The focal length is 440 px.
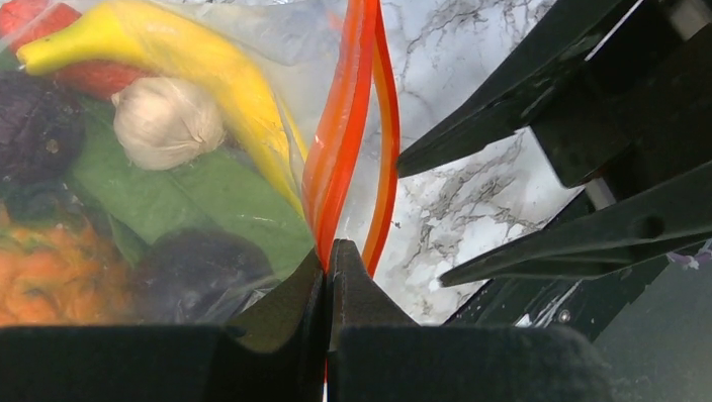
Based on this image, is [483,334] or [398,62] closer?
[483,334]

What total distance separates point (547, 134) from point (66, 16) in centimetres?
23.8

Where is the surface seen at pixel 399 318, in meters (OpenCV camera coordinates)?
(0.008, 0.022, 0.083)

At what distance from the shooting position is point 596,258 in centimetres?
18.0

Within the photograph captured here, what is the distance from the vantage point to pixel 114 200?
0.226m

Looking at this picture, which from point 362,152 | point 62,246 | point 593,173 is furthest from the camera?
point 362,152

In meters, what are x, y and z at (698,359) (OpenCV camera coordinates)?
(0.369, 0.171, 0.471)

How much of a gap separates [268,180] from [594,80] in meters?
0.167

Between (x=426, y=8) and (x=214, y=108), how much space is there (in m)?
0.204

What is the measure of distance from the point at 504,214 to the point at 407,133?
0.114 meters

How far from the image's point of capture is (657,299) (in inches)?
17.51

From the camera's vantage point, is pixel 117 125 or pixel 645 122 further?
pixel 117 125

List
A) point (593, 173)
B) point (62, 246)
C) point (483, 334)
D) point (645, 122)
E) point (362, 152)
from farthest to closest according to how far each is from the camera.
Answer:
point (362, 152) → point (62, 246) → point (593, 173) → point (645, 122) → point (483, 334)

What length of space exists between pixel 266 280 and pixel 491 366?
23.3 centimetres

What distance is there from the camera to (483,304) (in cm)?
37.5

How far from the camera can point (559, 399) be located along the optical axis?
3.1 cm

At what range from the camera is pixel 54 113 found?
8.42 inches

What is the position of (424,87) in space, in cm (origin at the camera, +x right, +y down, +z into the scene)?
(5.4, -9.0, 34.4)

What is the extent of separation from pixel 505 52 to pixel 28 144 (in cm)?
34.2

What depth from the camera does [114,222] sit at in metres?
0.228

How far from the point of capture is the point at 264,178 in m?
0.246

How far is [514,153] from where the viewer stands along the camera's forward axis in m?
0.377

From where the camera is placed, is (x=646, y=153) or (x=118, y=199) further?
(x=118, y=199)
